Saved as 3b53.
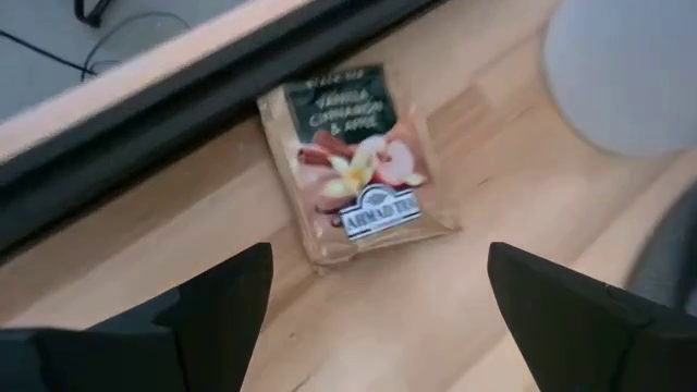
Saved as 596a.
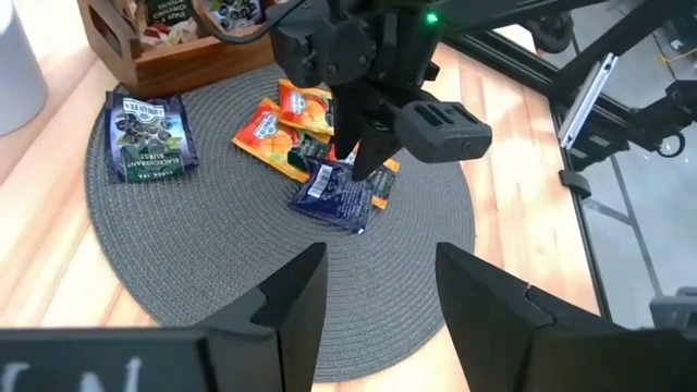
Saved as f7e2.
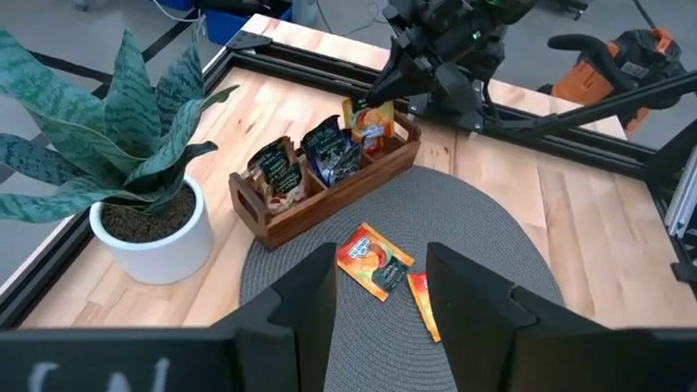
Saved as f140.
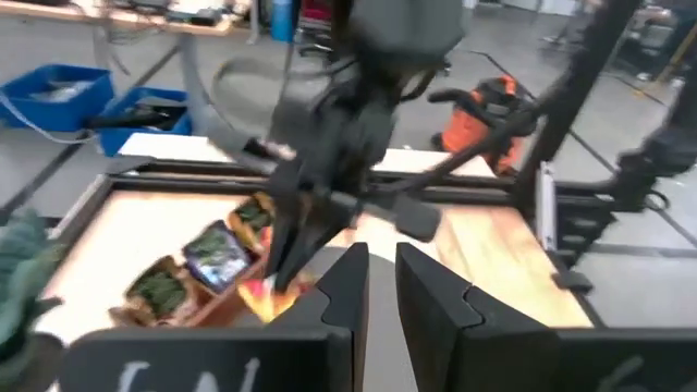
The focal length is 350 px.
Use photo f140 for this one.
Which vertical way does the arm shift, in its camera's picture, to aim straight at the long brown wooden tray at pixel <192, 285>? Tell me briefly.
Down in the wrist-cam view.
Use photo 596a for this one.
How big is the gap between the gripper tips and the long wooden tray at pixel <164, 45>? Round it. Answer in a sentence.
I estimate 26 cm.
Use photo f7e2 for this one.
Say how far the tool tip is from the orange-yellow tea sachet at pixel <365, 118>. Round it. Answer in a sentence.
The fingertips are 36 cm from the orange-yellow tea sachet at pixel <365, 118>.
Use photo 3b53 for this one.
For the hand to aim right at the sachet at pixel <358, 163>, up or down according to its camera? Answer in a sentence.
Shift up, then it points at the sachet at pixel <358, 163>.
